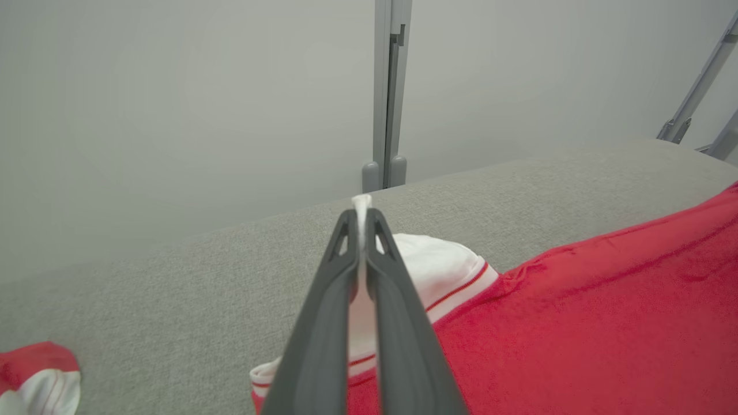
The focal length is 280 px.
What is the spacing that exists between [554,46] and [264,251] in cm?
73.1

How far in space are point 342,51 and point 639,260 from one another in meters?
0.473

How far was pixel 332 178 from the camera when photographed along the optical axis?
609 mm

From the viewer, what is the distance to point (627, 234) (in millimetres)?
250

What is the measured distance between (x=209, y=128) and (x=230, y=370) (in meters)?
0.412

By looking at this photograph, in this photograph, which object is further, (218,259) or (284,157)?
(284,157)

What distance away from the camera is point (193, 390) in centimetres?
16.5

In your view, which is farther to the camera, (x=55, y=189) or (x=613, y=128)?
(x=613, y=128)

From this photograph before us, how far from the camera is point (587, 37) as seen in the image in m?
0.621

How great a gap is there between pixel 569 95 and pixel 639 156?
14.68 inches

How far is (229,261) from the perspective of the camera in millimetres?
252

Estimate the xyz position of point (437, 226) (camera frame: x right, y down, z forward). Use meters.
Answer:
(0.069, 0.025, 0.281)

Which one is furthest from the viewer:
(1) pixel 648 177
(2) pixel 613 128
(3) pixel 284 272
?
(2) pixel 613 128

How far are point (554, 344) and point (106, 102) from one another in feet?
1.971

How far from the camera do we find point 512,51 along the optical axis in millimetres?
580

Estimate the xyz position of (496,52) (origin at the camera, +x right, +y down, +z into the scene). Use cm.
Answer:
(26.3, -30.7, 56.9)

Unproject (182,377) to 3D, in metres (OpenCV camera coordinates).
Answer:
(-0.117, 0.111, 0.171)

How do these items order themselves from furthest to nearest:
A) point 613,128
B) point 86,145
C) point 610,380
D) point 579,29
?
point 613,128 → point 579,29 → point 86,145 → point 610,380

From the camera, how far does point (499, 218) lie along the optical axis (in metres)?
0.288

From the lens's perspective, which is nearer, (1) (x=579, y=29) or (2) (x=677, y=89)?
(1) (x=579, y=29)

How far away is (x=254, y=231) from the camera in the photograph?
287 mm

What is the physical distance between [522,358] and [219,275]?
0.236 meters

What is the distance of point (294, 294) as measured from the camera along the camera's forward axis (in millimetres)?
219
